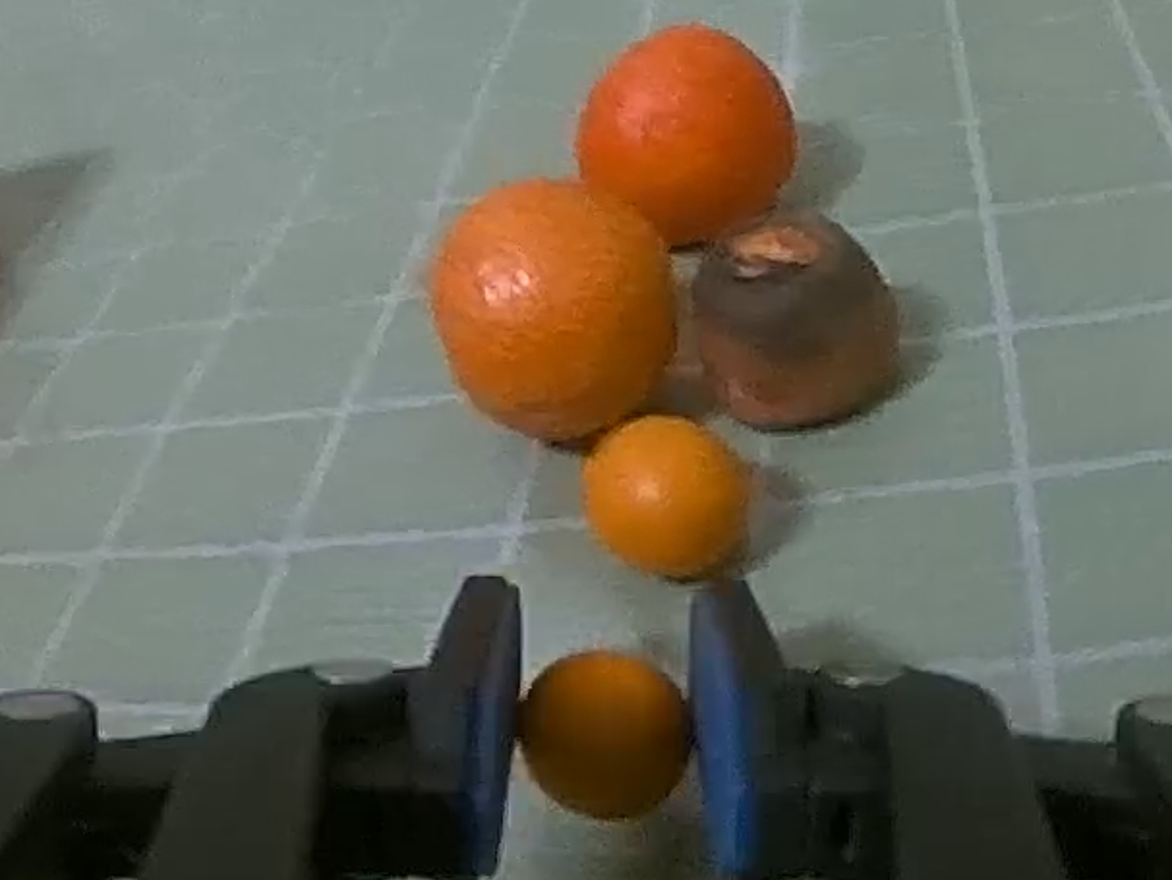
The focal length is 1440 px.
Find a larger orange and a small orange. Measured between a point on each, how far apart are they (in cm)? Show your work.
Larger orange: pixel (548, 294), depth ≈ 19.4 cm
Small orange: pixel (666, 488), depth ≈ 17.9 cm
Offset in the image plane ≈ 2.8 cm
Depth offset = 19.4 - 17.9 = 1.5 cm
Distance = sqrt(offset in the image plane^2 + depth offset^2) = sqrt(2.8^2 + 1.5^2) = 3.2 cm
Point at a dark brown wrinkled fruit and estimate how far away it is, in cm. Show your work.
Pixel: (795, 312)
Edge pixels: (757, 224), (831, 421)
Span in the image = sqrt((831 - 757)^2 + (421 - 224)^2) = 210 px
Actual span ≈ 3.0 cm
Depth = focal length * actual span / span in the image = 1440 * 3.0 / 210 = 20.6 cm
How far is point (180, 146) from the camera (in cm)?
36.1
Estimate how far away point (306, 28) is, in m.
0.407
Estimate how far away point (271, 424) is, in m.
0.244
